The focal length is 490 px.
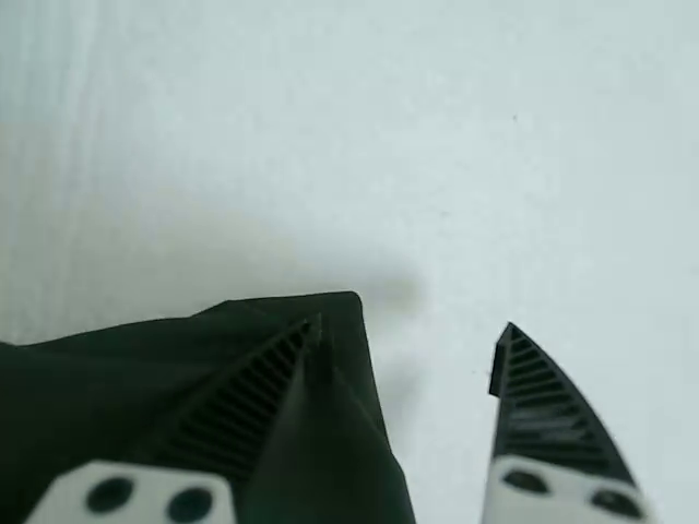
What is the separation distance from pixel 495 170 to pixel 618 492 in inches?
4.18

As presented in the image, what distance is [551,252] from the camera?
162 mm

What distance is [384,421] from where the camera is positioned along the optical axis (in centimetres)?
14.5

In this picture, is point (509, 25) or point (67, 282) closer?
point (67, 282)

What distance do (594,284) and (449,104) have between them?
7.7 centimetres

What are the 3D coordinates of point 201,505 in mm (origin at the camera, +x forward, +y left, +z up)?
(72, 23, -36)

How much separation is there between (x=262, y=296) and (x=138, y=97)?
62 millimetres

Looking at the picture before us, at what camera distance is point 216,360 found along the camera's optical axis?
0.410ft

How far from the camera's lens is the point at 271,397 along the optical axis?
0.332 feet

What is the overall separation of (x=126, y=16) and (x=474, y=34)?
4.04 inches

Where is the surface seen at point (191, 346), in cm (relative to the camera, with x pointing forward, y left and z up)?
(12.4, 4.3, -2.1)

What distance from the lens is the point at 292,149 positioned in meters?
0.142

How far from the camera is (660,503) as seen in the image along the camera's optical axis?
0.169 metres

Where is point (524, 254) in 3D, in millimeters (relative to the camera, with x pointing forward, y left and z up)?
(160, -53, 2)

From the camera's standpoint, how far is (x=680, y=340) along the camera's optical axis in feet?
0.571

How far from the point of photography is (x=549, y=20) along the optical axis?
0.543 feet

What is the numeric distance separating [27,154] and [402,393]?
0.391 feet

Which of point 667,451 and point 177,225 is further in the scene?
point 667,451

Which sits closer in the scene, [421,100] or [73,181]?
[73,181]

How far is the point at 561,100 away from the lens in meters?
0.166
